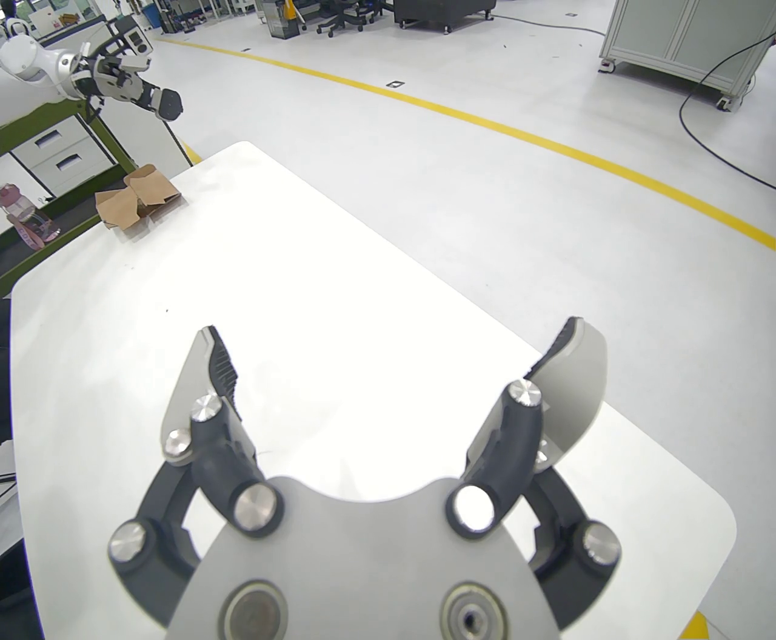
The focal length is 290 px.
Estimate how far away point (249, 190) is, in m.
0.56
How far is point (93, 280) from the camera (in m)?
0.48
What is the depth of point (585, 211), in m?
1.27
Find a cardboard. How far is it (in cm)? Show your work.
Location: (147, 192)
Endpoints: (100, 217), (165, 178)
Size in the image = sqrt((165 - 100)^2 + (217 - 178)^2) = 76 px
Physical size: about 14.4 cm
Depth = focal length * physical size / size in the image = 290 * 14.4 / 76 = 54.9 cm
